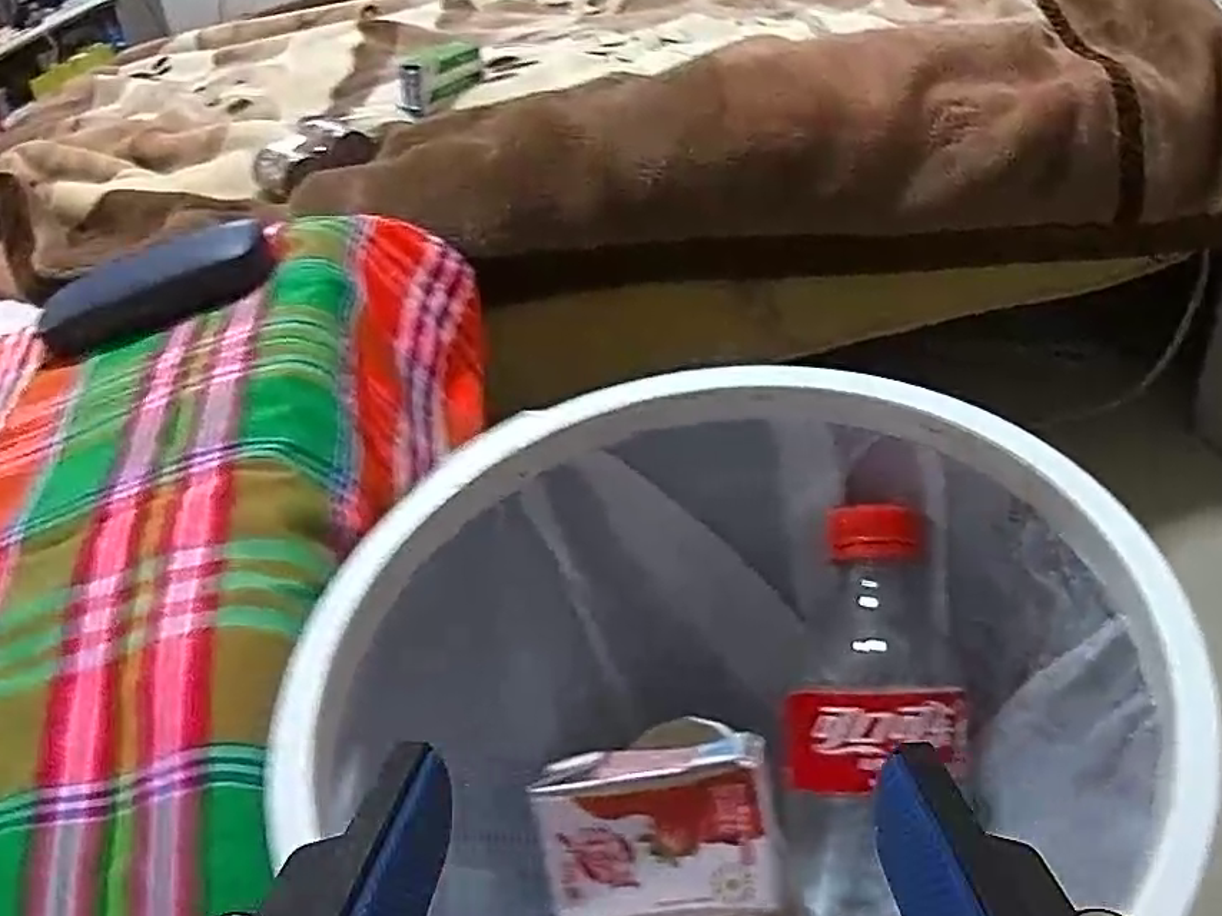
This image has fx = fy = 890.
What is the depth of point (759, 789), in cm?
25.5
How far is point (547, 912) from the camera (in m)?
0.268
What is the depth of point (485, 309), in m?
0.660
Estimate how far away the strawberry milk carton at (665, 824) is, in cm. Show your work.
Actual size: about 7.3 cm
Edges: (539, 842), (774, 810)
Size in the image = sqrt((774 - 539)^2 + (842 - 810)^2) = 237 px
Depth = focal length * actual size / size in the image = 890 * 7.3 / 237 = 27.4 cm
